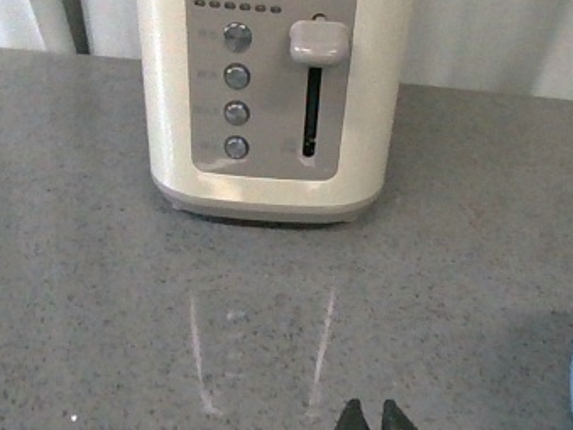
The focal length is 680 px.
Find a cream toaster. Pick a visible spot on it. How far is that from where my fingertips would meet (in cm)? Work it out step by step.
Where the fingertips would meet: pixel (357, 424), depth ≈ 10.2 cm
Cream toaster: pixel (274, 36), depth ≈ 35.3 cm
Ahead = object depth - fingertip depth = 35.3 - 10.2 = 25.1 cm
Right of the fingertips ≈ -2.1 cm
Down from the fingertips ≈ -15.0 cm
Straight-line distance = sqrt(ahead^2 + right^2 + down^2) = sqrt(25.1^2 + (-2.1)^2 + (-15.0)^2) = 29.3 cm
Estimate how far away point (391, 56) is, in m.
0.366
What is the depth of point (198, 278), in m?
0.411
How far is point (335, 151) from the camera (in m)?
0.390
